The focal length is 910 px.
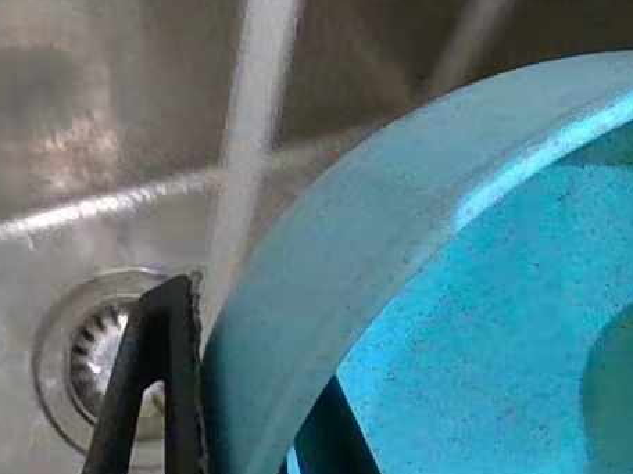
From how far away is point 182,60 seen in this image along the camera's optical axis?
1.498 feet

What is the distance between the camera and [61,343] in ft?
1.567

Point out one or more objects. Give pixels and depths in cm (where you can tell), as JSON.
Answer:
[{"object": "drain strainer", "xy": [90, 359]}, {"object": "light blue bowl", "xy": [617, 424], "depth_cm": 18.1}]

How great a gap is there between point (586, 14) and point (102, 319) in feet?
0.941

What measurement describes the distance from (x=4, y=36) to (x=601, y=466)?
1.018 feet

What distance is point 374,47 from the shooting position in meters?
0.518

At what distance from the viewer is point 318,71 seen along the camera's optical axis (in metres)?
0.510

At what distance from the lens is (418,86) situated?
0.568 m

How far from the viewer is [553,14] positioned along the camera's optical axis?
51.0 cm

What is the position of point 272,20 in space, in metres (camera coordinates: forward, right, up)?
(0.218, -0.011, 0.049)

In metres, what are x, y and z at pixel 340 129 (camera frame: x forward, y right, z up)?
(0.563, 0.012, 0.062)

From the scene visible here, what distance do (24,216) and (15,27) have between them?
5.48 inches

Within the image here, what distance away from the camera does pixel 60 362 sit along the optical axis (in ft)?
1.548

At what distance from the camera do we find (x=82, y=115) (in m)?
0.454
